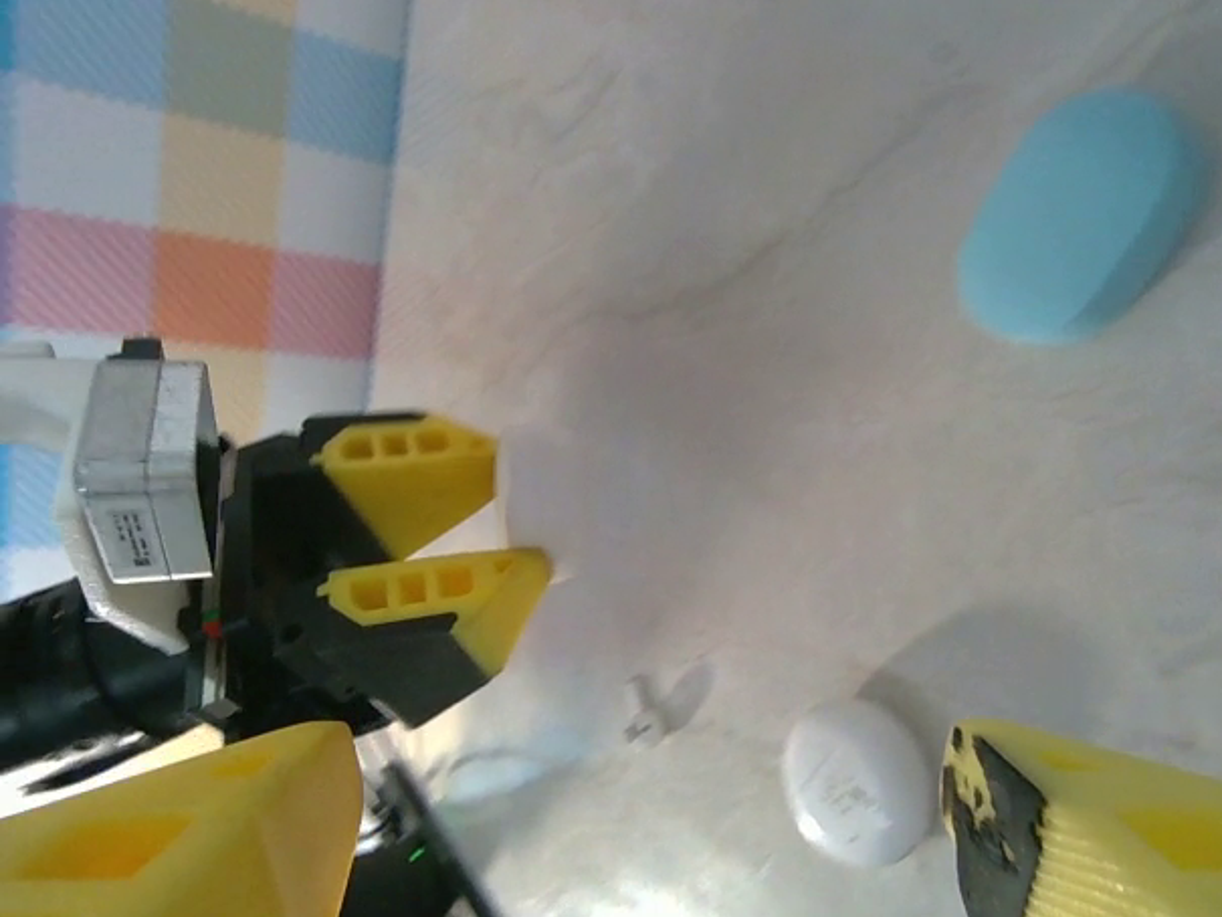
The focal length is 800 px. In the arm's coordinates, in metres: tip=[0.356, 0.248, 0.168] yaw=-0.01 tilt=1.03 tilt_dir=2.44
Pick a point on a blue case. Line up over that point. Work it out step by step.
Blue case: pixel (1071, 215)
Spot straight below the gripper: (1165, 652)
Error right in the image: about -0.002 m
Error up in the image: about 0.102 m
Image right, in the arm's axes = (cos(yaw), sin(yaw)) = (cos(-0.01), sin(-0.01)) = (1.000, -0.010)
Image up, in the arm's axes = (-sin(yaw), cos(yaw)) = (0.010, 1.000)
Move = error right * image right + error up * image up = -0.002 * (1.000, -0.010) + 0.102 * (0.010, 1.000) = (-0.001, 0.102) m
New position = tip + move = (0.356, 0.248) + (-0.001, 0.102) = (0.355, 0.350) m
Distance to move = sqrt((-0.001)^2 + 0.102^2) = 0.102 m
Lined up already (within 0.02 m)? 0.102 >= 0.02, so no
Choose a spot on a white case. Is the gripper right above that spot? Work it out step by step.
White case: pixel (861, 784)
Spot straight below the gripper: (1165, 652)
Error right in the image: about -0.078 m
Error up in the image: about -0.043 m
Image right, in the arm's axes = (cos(yaw), sin(yaw)) = (cos(-0.01), sin(-0.01)) = (1.000, -0.010)
Image up, in the arm's axes = (-sin(yaw), cos(yaw)) = (0.010, 1.000)
Move = error right * image right + error up * image up = -0.078 * (1.000, -0.010) + (-0.043) * (0.010, 1.000) = (-0.078, -0.042) m
New position = tip + move = (0.356, 0.248) + (-0.078, -0.042) = (0.278, 0.206) m
Distance to move = sqrt((-0.078)^2 + (-0.042)^2) = 0.089 m
Lined up (within 0.02 m)? 0.089 >= 0.02, so no
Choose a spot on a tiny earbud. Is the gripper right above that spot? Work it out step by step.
Tiny earbud: pixel (647, 707)
Spot straight below the gripper: (1165, 652)
Error right in the image: about -0.210 m
Error up in the image: about -0.042 m
Image right, in the arm's axes = (cos(yaw), sin(yaw)) = (cos(-0.01), sin(-0.01)) = (1.000, -0.010)
Image up, in the arm's axes = (-sin(yaw), cos(yaw)) = (0.010, 1.000)
Move = error right * image right + error up * image up = -0.210 * (1.000, -0.010) + (-0.042) * (0.010, 1.000) = (-0.210, -0.040) m
New position = tip + move = (0.356, 0.248) + (-0.210, -0.040) = (0.146, 0.208) m
Distance to move = sqrt((-0.210)^2 + (-0.040)^2) = 0.214 m
Lined up (within 0.02 m)? 0.214 >= 0.02, so no
